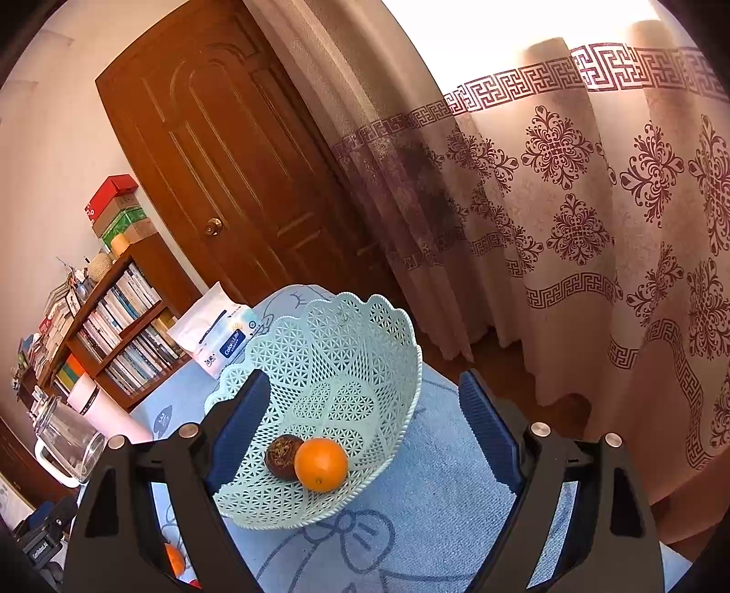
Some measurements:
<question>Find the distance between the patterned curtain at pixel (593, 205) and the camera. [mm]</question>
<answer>338 mm.</answer>
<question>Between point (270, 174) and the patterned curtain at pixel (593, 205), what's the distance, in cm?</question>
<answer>Roughly 109.4 cm.</answer>
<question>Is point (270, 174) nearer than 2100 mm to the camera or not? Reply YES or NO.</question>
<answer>YES</answer>
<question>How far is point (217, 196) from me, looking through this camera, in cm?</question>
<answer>The depth is 101.1 cm.</answer>
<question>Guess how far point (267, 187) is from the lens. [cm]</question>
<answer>I'd estimate 104.9 cm.</answer>
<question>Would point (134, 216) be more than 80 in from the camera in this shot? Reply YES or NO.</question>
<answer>NO</answer>
